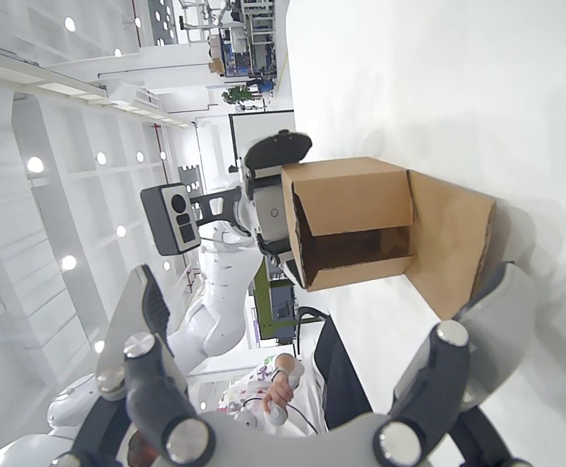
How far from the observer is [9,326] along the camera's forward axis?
3.997 meters

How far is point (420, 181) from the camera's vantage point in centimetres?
16.1

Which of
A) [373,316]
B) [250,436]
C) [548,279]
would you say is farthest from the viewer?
[373,316]

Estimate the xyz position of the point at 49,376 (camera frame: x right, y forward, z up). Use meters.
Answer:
(-3.567, 4.183, -2.156)

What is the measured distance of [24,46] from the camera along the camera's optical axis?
360.2 centimetres

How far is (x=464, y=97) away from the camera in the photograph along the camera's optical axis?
0.121 meters

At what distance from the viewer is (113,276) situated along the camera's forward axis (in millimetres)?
5585

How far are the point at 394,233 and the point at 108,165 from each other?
6804 mm

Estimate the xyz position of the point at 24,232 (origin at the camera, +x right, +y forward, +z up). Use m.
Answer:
(-3.820, 4.211, 0.024)

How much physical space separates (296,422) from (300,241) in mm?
856

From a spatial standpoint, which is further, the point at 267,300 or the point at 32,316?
the point at 32,316

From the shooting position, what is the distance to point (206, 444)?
5.5cm

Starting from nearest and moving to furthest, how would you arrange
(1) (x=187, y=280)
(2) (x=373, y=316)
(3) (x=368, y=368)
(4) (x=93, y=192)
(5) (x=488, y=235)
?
(5) (x=488, y=235)
(2) (x=373, y=316)
(3) (x=368, y=368)
(4) (x=93, y=192)
(1) (x=187, y=280)

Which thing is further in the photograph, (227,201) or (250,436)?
(227,201)

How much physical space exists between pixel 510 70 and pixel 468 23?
0.035 meters

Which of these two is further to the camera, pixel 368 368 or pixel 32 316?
pixel 32 316

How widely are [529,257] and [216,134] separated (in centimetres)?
741.6

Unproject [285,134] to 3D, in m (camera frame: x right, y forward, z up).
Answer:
(0.002, 0.224, 0.078)

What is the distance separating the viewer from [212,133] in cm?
692.8

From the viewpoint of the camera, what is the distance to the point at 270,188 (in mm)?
278

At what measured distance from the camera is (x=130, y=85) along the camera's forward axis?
17.895 ft

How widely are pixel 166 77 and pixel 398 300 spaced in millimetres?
6529

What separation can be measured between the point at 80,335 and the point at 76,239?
1637 mm
